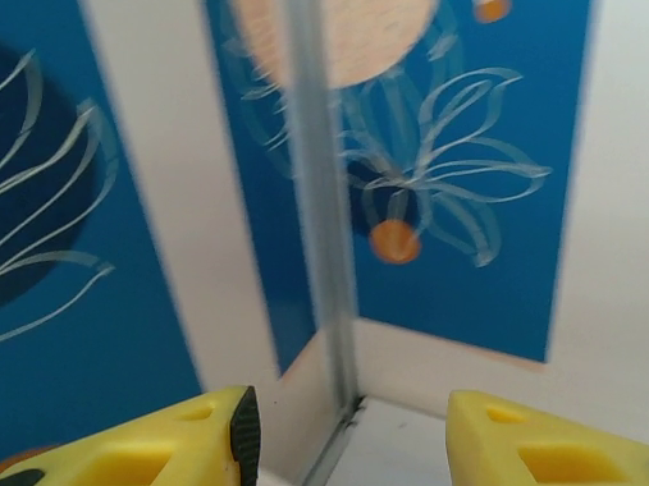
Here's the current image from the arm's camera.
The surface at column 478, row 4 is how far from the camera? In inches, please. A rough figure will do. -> 17 in
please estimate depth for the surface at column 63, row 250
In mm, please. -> 338 mm
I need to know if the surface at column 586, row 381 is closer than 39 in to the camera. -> yes
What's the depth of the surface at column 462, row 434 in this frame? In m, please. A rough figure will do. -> 0.08 m
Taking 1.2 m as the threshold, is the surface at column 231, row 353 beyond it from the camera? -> no
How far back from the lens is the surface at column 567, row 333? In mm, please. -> 552 mm
